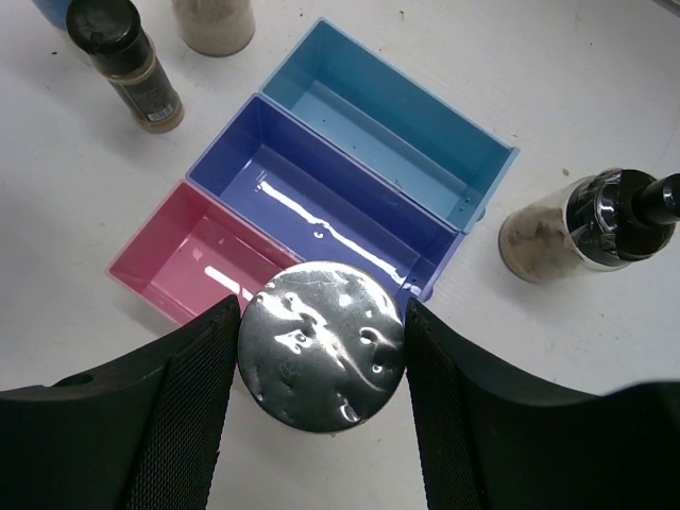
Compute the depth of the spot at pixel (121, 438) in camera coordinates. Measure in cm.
6.9
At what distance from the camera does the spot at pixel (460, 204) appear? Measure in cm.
33.7
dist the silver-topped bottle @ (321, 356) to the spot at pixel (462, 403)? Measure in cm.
6.3
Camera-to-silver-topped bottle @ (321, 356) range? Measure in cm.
13.4
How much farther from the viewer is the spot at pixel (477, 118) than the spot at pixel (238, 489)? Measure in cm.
7.0
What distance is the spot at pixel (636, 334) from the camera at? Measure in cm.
35.0
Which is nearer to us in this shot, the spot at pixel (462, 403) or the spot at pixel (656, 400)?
spot at pixel (656, 400)
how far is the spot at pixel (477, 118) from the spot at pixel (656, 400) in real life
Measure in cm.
37.3
